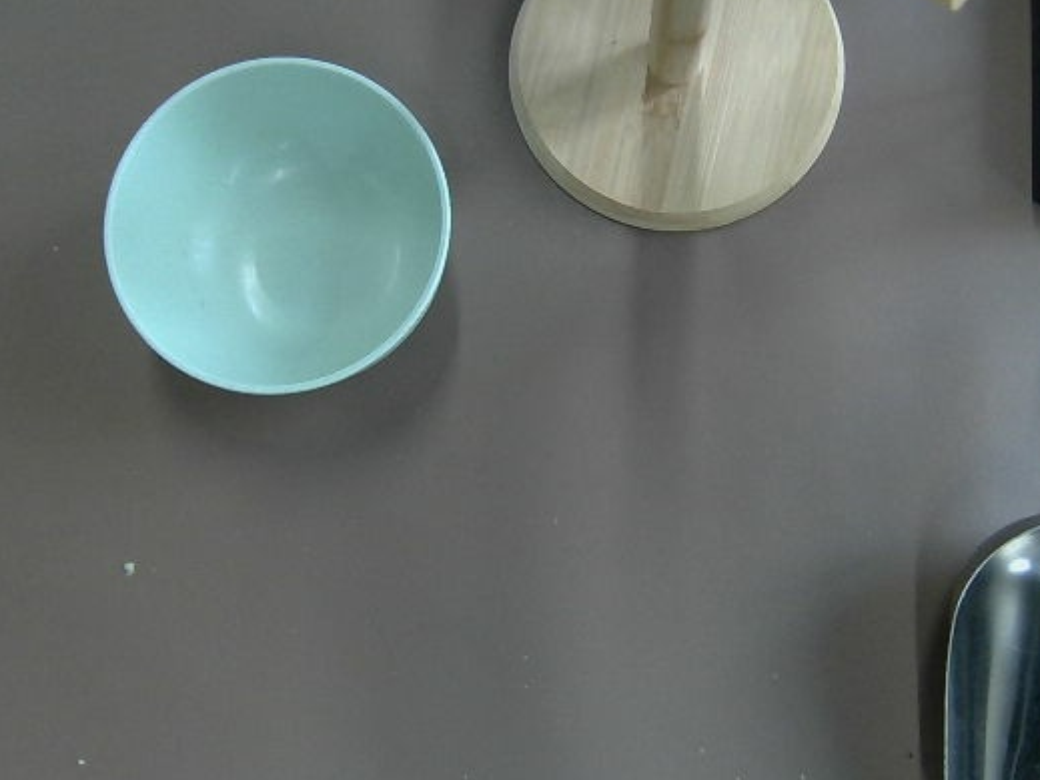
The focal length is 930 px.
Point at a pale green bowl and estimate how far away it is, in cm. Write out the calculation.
Location: (279, 213)
Opposite edges: (105, 225), (449, 225)
Size in the image = 449 - 105 = 344 px
Actual size ≈ 13.4 cm
Distance = focal length × actual size / size in the image = 930 × 13.4 / 344 = 36.2 cm
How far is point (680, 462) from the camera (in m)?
0.403
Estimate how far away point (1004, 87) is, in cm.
42.1
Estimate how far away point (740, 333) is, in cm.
40.9
